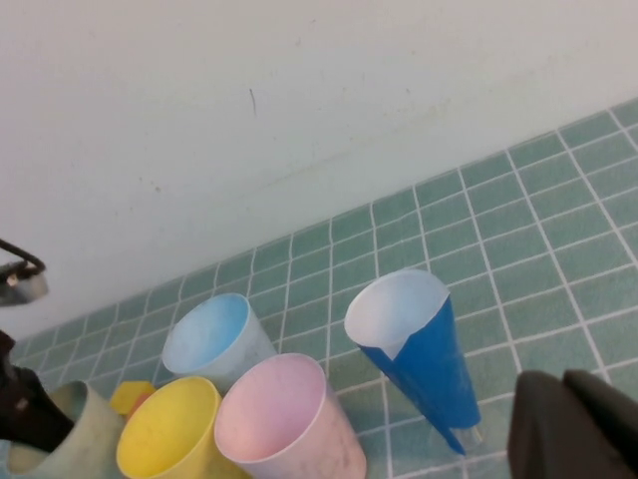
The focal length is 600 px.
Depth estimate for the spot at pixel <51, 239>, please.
roughly 651 millimetres
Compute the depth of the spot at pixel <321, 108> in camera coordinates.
roughly 535 millimetres
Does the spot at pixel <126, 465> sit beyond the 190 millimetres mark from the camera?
yes
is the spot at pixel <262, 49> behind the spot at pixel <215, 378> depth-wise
yes
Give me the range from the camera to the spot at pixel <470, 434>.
roughly 344 millimetres
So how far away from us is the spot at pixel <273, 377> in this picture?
roughly 381 millimetres
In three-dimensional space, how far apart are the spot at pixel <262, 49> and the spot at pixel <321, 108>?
roughly 72 millimetres
